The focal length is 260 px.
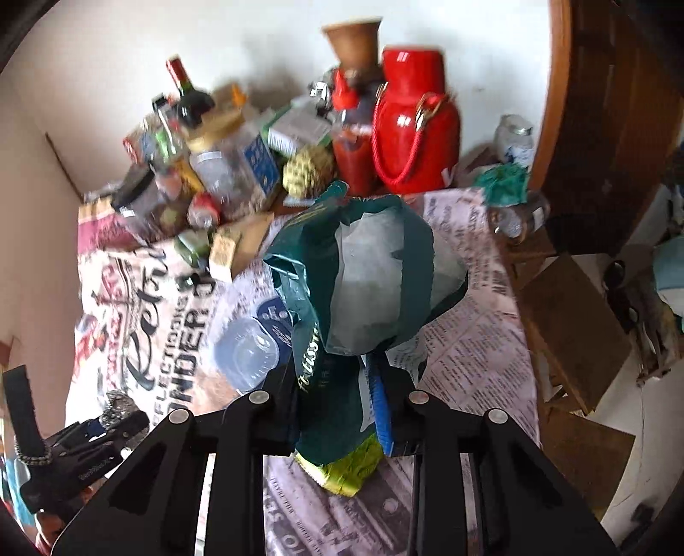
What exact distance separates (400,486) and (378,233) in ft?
0.675

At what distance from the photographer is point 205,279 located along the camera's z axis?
33.7 centimetres

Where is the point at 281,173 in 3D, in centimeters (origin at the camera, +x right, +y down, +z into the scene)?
(-8.5, -17.7, 39.6)

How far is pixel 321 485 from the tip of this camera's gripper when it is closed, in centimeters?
14.9

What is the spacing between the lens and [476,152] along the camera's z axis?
564 mm

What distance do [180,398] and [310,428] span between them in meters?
0.249

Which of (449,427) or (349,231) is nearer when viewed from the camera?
(449,427)

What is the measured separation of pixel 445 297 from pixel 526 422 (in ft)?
0.613

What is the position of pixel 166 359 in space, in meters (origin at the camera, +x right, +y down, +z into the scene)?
(-0.223, 0.100, 0.287)

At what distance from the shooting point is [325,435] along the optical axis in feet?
0.317

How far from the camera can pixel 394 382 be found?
0.278ft

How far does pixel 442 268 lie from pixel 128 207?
418 millimetres

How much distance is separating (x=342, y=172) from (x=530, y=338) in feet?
1.029

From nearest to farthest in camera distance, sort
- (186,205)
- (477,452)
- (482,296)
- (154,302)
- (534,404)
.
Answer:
(477,452)
(534,404)
(482,296)
(154,302)
(186,205)

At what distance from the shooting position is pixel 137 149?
1.675ft

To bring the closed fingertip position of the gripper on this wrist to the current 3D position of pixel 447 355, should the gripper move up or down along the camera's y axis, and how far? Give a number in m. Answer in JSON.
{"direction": "down", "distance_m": 0.029}

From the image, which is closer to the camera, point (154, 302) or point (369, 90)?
point (369, 90)

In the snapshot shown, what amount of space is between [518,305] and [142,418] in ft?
1.262

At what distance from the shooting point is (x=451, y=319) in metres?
0.235

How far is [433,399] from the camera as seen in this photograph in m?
0.074

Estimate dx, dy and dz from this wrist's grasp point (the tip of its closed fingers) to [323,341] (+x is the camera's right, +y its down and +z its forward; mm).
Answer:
(-5, -17, -42)

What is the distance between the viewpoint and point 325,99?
0.434m

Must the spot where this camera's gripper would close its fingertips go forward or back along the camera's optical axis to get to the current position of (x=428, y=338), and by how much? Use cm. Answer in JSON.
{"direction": "forward", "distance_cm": 10.3}

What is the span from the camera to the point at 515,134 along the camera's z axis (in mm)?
432

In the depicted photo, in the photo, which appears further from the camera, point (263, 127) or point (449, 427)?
point (263, 127)

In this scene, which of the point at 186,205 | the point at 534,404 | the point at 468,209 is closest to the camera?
the point at 534,404

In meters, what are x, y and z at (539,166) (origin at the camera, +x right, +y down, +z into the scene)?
(0.604, -0.343, 0.542)
